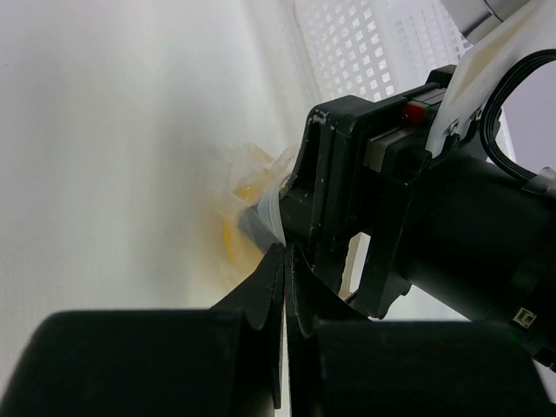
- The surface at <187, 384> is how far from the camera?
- The surface at <187, 384> is at a depth of 30 millimeters.
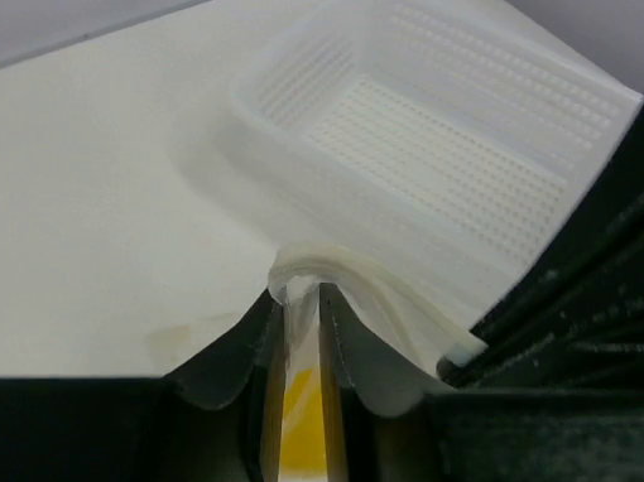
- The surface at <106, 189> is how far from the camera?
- The surface at <106, 189> is at a depth of 459 millimeters.
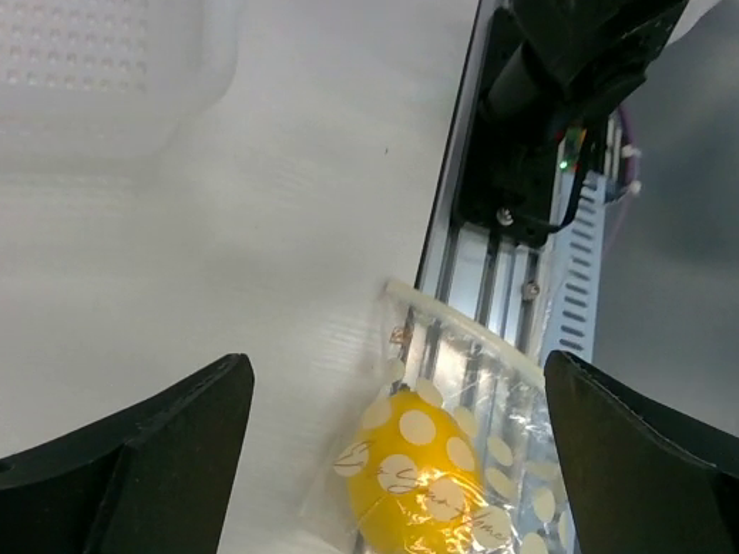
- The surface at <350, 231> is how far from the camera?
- The surface at <350, 231> is at a depth of 356 millimeters.
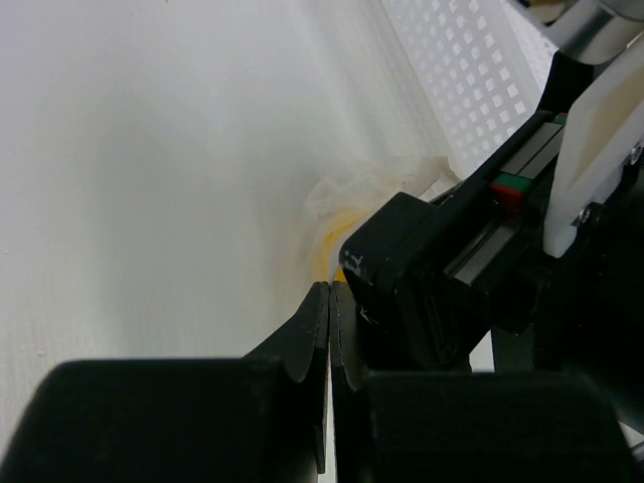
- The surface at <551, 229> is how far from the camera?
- The surface at <551, 229> is at a depth of 71 millimeters.
